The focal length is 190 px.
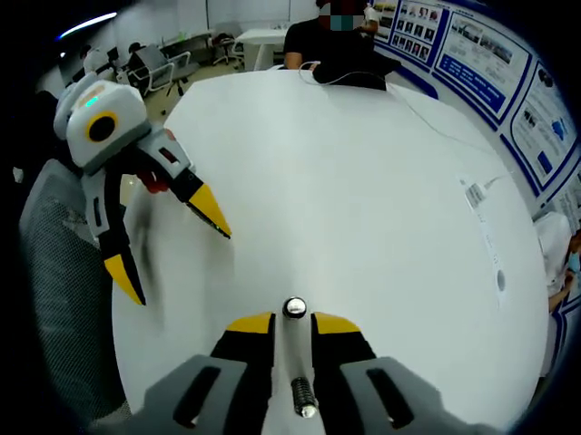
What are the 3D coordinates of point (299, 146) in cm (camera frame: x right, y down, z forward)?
(0.8, -11.3, 26.2)

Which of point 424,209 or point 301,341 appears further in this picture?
point 424,209

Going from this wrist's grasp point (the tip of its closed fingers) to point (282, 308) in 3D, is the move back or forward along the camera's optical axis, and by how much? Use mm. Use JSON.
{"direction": "forward", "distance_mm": 37}

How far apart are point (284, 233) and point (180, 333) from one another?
151 millimetres

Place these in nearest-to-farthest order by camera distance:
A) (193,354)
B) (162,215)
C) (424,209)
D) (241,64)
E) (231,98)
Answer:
(193,354)
(162,215)
(424,209)
(231,98)
(241,64)

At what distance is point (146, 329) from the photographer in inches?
5.31

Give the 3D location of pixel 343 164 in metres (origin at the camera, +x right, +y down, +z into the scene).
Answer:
(0.069, -0.083, 0.250)

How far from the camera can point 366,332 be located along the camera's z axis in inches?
6.04

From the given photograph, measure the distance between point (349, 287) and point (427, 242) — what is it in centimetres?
12.6

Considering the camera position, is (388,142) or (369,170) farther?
(388,142)

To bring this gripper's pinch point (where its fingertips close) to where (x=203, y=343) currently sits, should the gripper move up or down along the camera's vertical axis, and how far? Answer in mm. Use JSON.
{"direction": "down", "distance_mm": 49}

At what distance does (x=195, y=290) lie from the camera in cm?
16.3

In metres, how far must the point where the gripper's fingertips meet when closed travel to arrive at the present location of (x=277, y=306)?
0.04

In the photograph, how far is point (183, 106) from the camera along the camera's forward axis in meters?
0.33

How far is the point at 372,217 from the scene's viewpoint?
21.3 centimetres

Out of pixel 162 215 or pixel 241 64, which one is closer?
pixel 162 215

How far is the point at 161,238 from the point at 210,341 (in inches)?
4.97

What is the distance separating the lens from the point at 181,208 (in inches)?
7.99

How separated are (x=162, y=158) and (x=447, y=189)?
1.298ft

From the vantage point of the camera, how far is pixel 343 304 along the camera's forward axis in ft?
0.55

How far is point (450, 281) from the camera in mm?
177

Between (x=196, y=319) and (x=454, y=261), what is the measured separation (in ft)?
1.04

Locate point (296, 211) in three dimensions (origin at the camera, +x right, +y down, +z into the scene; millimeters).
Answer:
(3, -14, 210)

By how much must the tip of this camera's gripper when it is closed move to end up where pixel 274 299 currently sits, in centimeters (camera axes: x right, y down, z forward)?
(-2.2, 0.7, 4.0)

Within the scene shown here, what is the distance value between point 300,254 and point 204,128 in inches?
10.71

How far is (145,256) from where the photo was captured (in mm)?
172

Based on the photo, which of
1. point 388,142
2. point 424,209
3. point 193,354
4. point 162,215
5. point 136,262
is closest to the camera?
point 193,354
